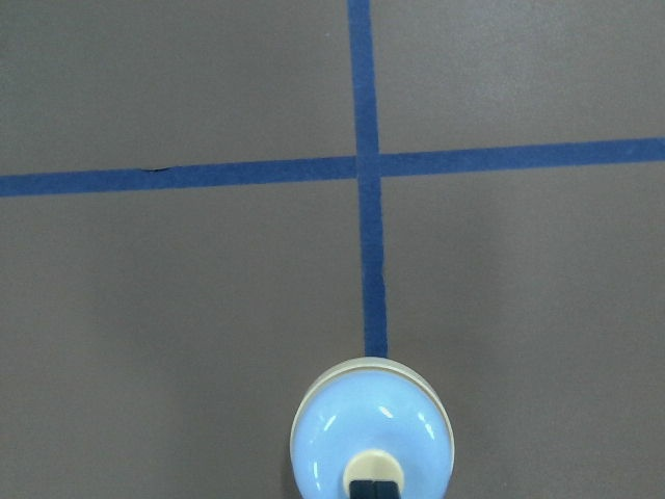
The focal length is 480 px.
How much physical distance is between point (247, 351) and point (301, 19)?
14.9 centimetres

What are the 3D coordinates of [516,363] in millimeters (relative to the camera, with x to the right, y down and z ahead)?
(77, 48, 199)

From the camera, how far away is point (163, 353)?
210mm

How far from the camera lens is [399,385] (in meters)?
0.179

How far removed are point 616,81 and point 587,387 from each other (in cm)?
12.8

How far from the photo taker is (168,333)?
0.211 metres

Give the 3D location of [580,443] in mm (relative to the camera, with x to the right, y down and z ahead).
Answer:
(102, 80, 196)

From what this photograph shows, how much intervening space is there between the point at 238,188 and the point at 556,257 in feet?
0.456

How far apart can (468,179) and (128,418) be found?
18.0 centimetres

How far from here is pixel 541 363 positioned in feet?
0.652

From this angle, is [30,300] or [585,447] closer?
[585,447]

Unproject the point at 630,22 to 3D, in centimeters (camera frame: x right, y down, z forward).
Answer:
(12.6, -9.5, 20.1)

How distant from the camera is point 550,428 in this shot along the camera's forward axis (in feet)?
0.647

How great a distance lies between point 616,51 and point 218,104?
172mm

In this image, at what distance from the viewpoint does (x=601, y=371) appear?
7.74 inches

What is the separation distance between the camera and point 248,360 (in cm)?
20.8

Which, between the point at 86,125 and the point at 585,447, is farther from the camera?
the point at 86,125

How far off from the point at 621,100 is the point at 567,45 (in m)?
0.032

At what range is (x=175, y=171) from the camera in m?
0.214

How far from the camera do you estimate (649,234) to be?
0.647 feet
